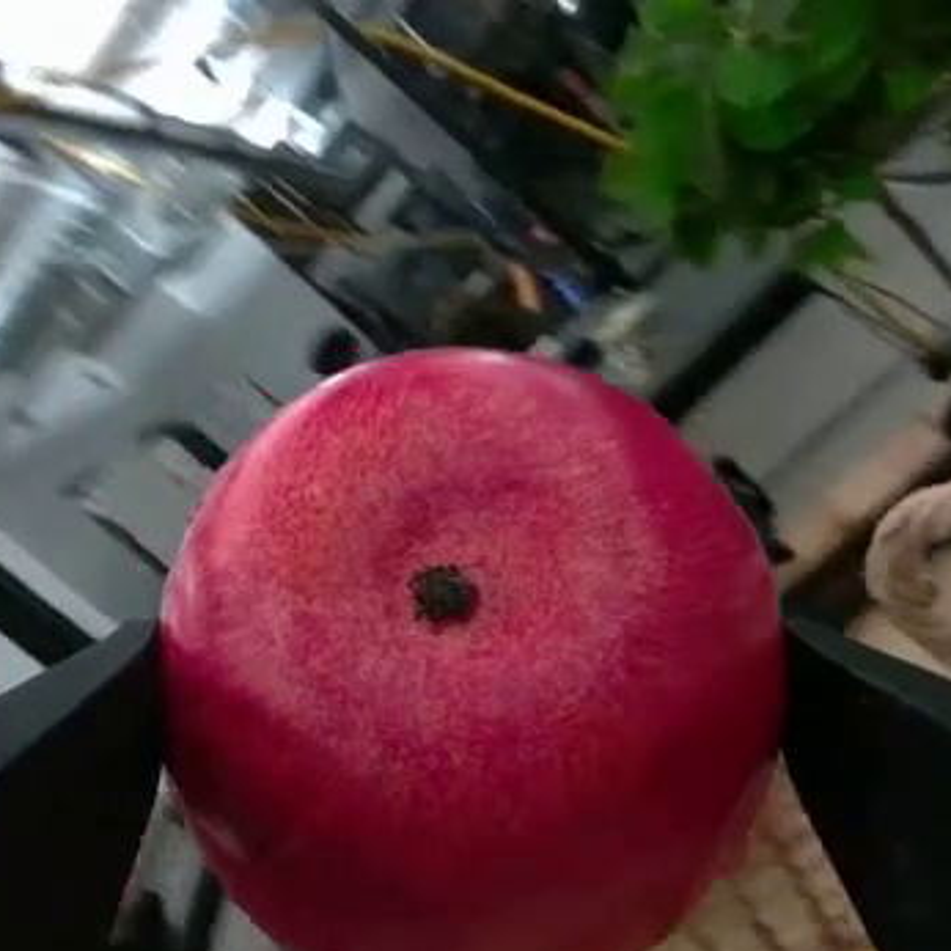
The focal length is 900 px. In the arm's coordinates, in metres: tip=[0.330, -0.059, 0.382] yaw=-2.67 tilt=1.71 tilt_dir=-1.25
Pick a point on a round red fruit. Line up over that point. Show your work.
Round red fruit: at (471, 661)
Going straight down, the gripper lands at: (483, 652)
Error right in the image: about 0.002 m
Error up in the image: about -0.022 m
Image right, in the arm's axes = (cos(yaw), sin(yaw)) = (cos(-2.67), sin(-2.67)) = (-0.891, -0.454)
Image up, in the arm's axes = (-sin(yaw), cos(yaw)) = (0.454, -0.891)
Move = error right * image right + error up * image up = 0.002 * (-0.891, -0.454) + (-0.022) * (0.454, -0.891) = (-0.012, 0.019) m
New position = tip + move = (0.330, -0.059) + (-0.012, 0.019) = (0.318, -0.040) m
Length of the move = sqrt((-0.012)^2 + 0.019^2) = 0.022 m
Lined up before the move (within 0.02 m)? 0.022 >= 0.02, so no
